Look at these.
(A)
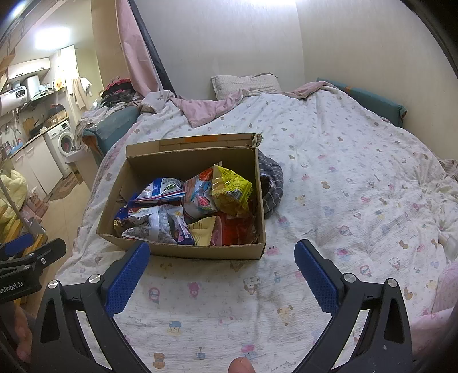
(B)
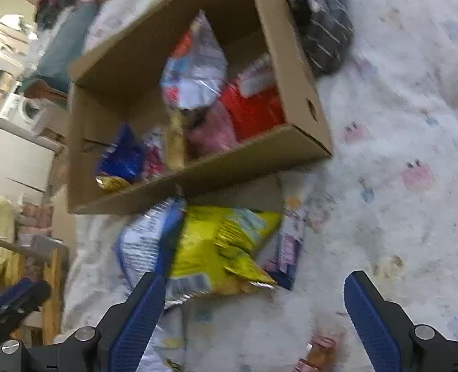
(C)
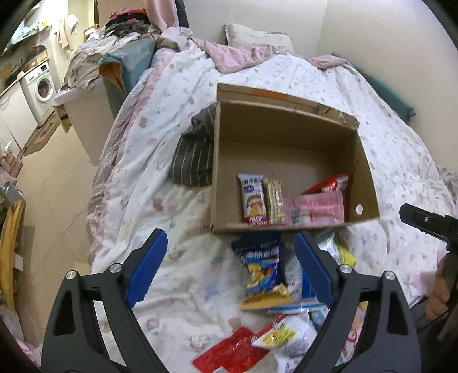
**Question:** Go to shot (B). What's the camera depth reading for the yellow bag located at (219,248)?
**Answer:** 0.195 m

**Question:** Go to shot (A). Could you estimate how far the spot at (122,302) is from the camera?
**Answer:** 0.064 m

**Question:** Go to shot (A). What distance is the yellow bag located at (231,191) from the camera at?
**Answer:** 0.251 m

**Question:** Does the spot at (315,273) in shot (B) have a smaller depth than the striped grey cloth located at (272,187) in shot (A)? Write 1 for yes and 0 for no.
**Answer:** 1

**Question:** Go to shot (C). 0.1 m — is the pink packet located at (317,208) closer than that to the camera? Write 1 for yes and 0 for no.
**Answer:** 0

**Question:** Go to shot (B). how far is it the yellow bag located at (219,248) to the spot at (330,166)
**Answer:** 0.108 m

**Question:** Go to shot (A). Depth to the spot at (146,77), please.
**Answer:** 0.927 m

